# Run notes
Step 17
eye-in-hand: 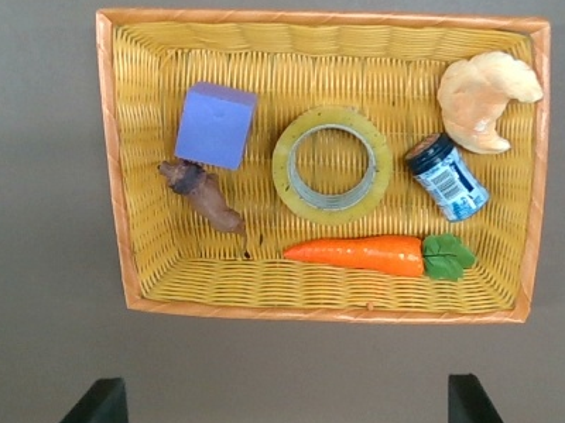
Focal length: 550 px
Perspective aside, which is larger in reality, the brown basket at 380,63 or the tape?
the brown basket
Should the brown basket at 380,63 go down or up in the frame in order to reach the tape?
down
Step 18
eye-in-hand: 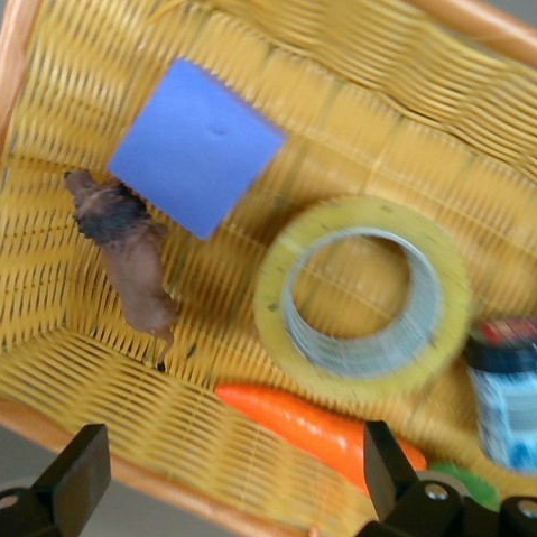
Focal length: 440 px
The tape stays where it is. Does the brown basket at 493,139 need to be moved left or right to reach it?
left
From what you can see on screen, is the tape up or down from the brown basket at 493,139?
down
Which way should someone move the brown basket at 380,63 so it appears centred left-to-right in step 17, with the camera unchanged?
left
